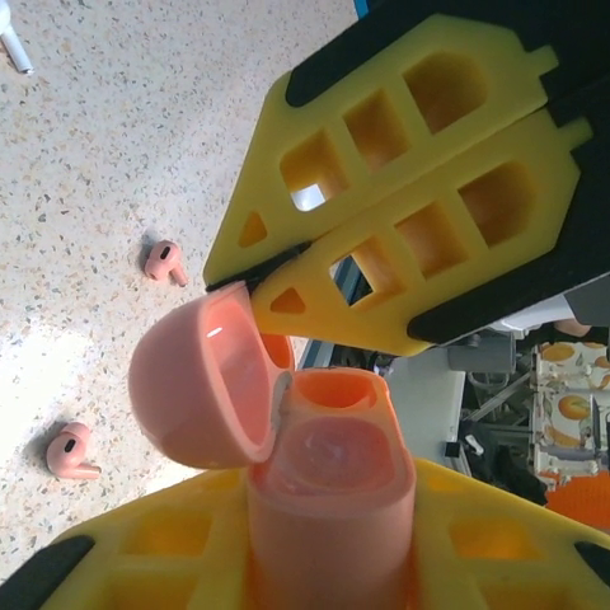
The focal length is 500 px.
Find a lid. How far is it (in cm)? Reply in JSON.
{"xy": [207, 378], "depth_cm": 5.1}
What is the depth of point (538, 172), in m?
0.071
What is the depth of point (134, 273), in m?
0.264
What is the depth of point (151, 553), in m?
0.065
